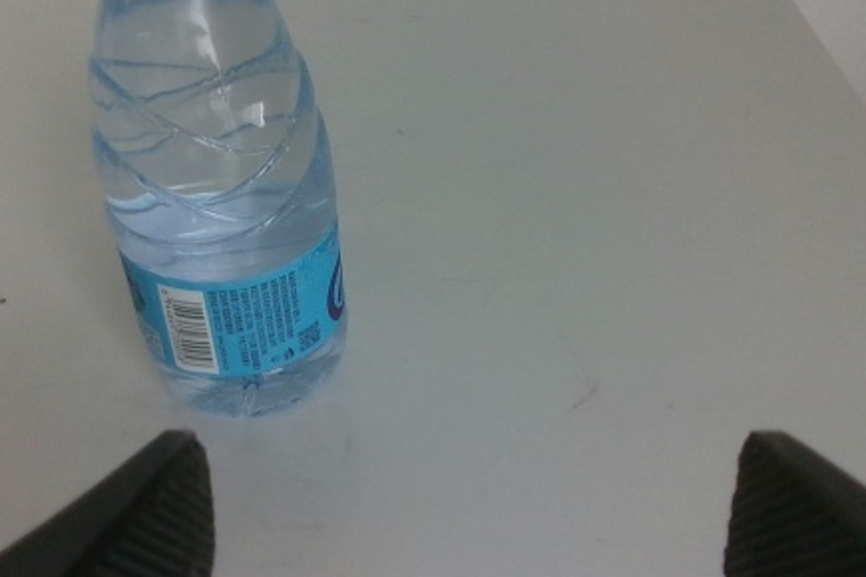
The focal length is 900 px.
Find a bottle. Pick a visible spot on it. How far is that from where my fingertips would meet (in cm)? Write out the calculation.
Where the fingertips would meet: at (471, 497), depth ≈ 11.9 cm
Bottle: at (210, 134), depth ≈ 22.6 cm
Ahead = object depth − fingertip depth = 22.6 − 11.9 = 10.7 cm
Right of the fingertips ≈ -5.9 cm
Down from the fingertips ≈ -6.2 cm
Distance = √(ahead² + right² + down²) = √(10.7² + (-5.9)² + (-6.2)²) = 13.7 cm
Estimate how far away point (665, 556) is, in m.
0.248
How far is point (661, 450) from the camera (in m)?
0.277
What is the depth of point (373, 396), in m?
0.295
